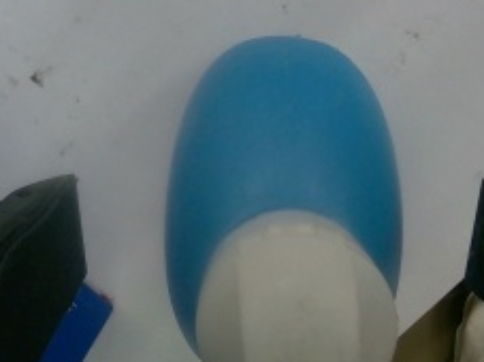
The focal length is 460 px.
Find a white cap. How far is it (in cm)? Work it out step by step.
Position in the image: (295, 309)
Opposite edges: (197, 316), (395, 316)
Span in pixels = 395 − 197 = 198 px
Physical span ≈ 3.2 cm
Depth = focal length × physical span ÷ span in pixels = 460 × 3.2 ÷ 198 = 7.4 cm
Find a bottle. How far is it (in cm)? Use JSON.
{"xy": [282, 218], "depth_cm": 8.2}
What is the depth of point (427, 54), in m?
0.246
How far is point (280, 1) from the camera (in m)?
0.243
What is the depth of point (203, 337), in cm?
7.7
